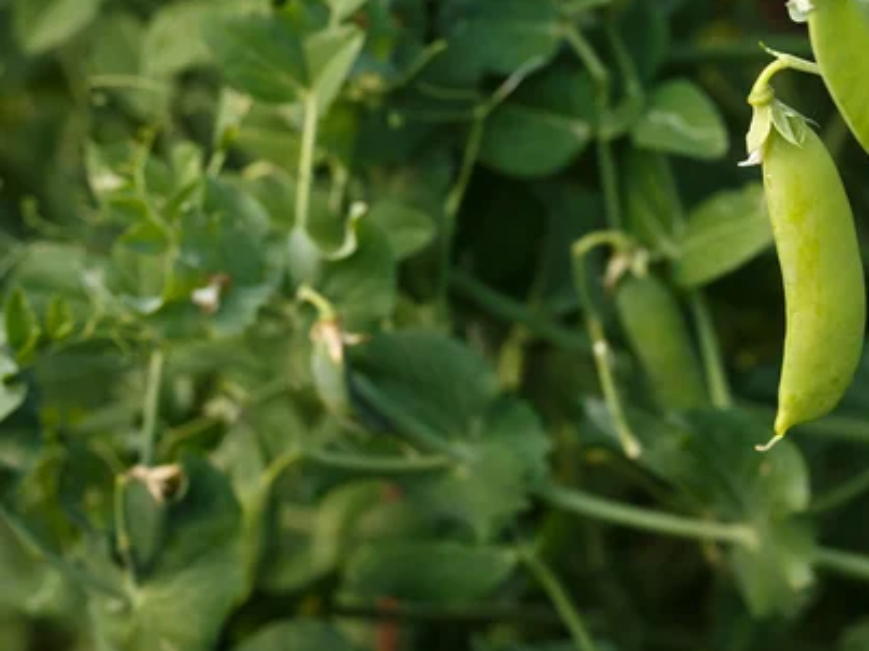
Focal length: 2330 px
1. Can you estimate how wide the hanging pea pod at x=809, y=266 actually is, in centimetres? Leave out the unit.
1.7
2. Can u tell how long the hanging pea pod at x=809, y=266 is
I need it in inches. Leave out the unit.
2.9
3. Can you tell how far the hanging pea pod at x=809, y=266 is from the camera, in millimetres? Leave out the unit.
506
